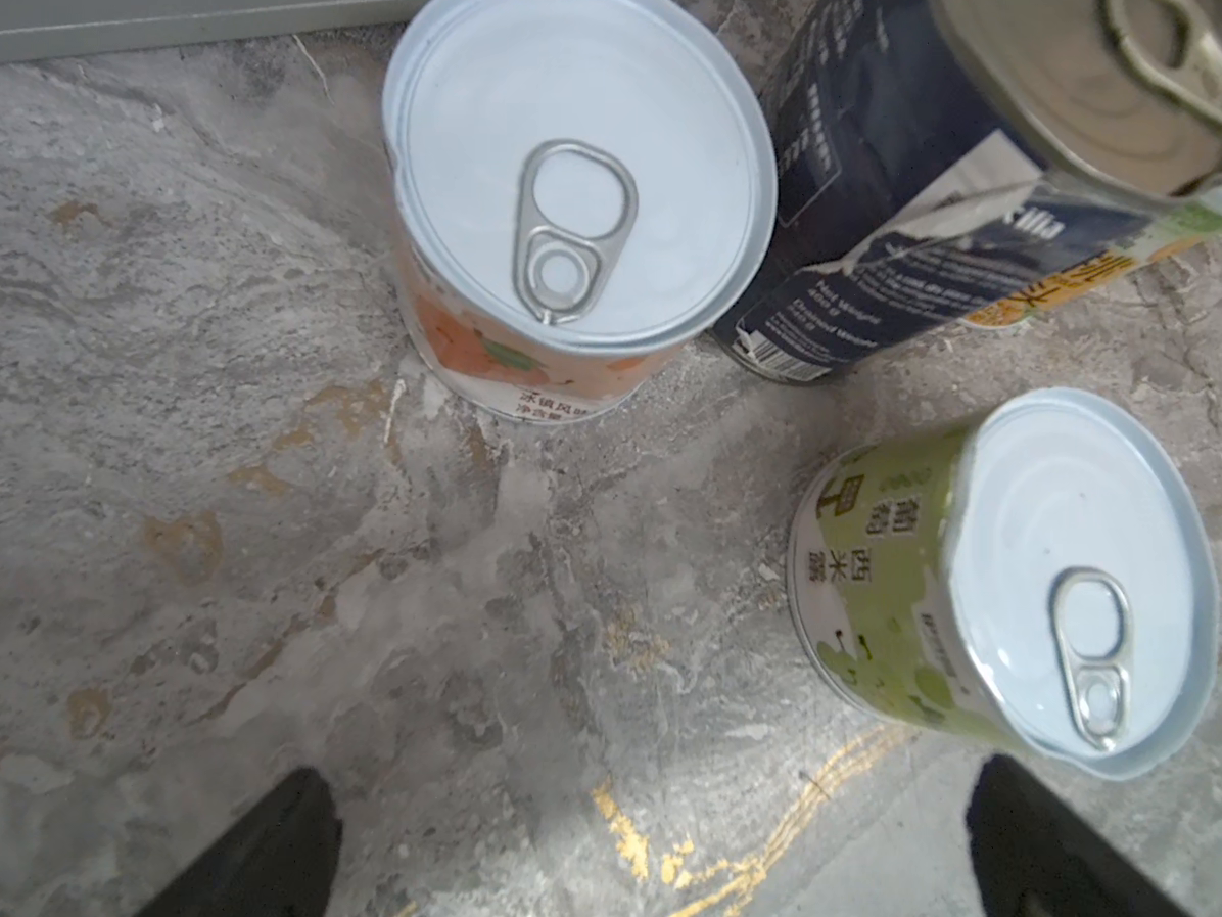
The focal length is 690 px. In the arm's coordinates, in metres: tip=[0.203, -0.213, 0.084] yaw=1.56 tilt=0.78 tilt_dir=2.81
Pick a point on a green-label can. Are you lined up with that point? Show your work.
Green-label can: at (888, 583)
Spot straight below the gripper: (547, 724)
Gap right in the image ≈ 0.067 m
Gap up in the image ≈ 0.030 m
Image right, in the arm's axes = (cos(yaw), sin(yaw)) = (cos(1.56), sin(1.56)) = (0.011, 1.000)
Image up, in the arm's axes = (-sin(yaw), cos(yaw)) = (-1.000, 0.011)
Move = gap right × image right + gap up × image up = 0.067 × (0.011, 1.000) + 0.030 × (-1.000, 0.011) = (-0.029, 0.067) m
New position = tip + move = (0.203, -0.213) + (-0.029, 0.067) = (0.174, -0.146) m
Length of the move = √((-0.029)² + 0.067²) = 0.073 m
Lined up (within 0.02 m)? 0.073 ≥ 0.02, so no
